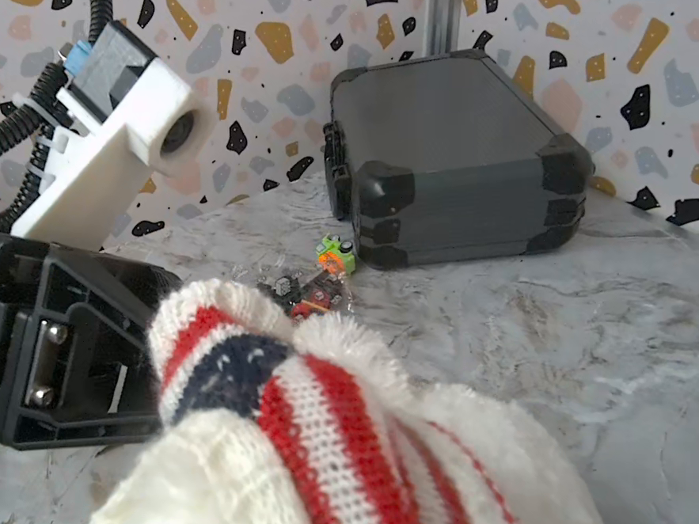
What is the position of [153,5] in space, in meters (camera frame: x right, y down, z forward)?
(-0.243, -0.295, 0.656)

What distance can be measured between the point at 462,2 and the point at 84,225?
30.08 inches

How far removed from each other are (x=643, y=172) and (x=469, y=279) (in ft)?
0.82

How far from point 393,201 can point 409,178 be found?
0.079 feet

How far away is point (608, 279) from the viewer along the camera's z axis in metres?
0.59

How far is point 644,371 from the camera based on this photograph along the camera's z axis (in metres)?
0.49

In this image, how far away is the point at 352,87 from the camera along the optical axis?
767mm

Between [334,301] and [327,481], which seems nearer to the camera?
[327,481]

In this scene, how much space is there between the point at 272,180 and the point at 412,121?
0.26m

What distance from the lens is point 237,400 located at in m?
0.10

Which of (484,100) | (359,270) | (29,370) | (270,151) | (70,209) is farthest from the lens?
(270,151)

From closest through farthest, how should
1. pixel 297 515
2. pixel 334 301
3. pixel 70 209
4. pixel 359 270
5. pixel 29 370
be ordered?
pixel 297 515
pixel 29 370
pixel 70 209
pixel 334 301
pixel 359 270

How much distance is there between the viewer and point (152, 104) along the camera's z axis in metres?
0.19

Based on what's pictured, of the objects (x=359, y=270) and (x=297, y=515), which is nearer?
(x=297, y=515)

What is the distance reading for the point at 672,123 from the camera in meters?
0.67

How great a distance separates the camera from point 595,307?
555mm

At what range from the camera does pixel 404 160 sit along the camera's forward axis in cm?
58.5

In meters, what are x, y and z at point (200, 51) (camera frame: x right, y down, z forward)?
(-0.199, -0.258, 0.710)

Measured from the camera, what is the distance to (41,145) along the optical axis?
0.21 metres

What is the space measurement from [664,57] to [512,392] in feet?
1.26

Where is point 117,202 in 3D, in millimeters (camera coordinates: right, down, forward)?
(-95, -24, 209)

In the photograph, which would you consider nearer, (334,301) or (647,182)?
(334,301)

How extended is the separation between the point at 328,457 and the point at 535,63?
0.77 m
